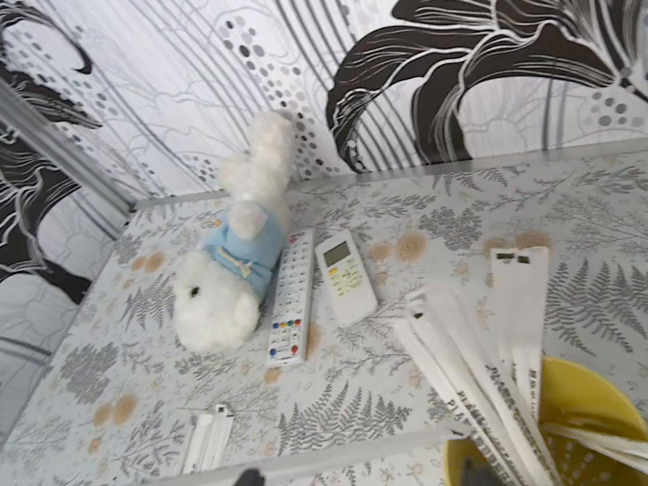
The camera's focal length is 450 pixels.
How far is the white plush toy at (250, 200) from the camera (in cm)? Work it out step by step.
Physical size ≈ 30.8 cm
Endpoints: (197, 351), (282, 112)
Size in the image = √((282 − 197)² + (351 − 112)²) = 254 px
Depth = focal length × physical size ÷ size in the image = 450 × 30.8 ÷ 254 = 54.6 cm
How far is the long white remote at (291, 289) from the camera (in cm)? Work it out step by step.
Physical size ≈ 17.5 cm
Endpoints: (284, 365), (298, 231)
Size in the image = √((298 − 284)² + (365 − 231)²) = 135 px
Depth = focal length × physical size ÷ size in the image = 450 × 17.5 ÷ 135 = 58.3 cm
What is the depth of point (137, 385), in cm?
62.6
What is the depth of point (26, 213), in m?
0.78
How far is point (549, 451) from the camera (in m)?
0.29
